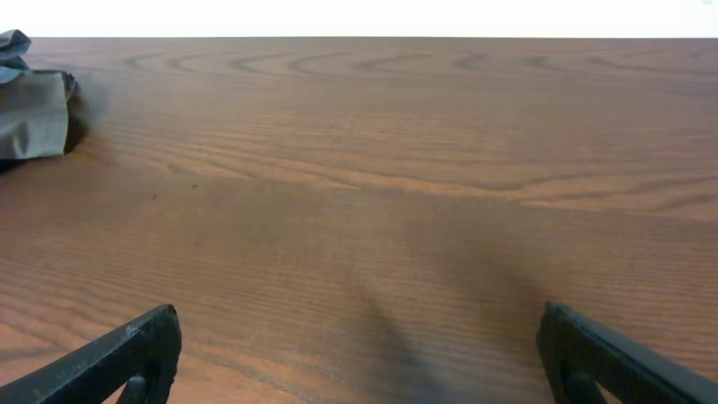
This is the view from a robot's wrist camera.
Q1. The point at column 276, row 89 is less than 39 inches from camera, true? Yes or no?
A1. yes

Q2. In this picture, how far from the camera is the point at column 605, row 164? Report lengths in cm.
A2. 32.6

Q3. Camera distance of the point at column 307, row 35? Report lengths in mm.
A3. 598

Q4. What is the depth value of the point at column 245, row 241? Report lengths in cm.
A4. 29.6

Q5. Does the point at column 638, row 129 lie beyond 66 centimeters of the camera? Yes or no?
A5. no

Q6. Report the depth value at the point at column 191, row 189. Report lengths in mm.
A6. 347

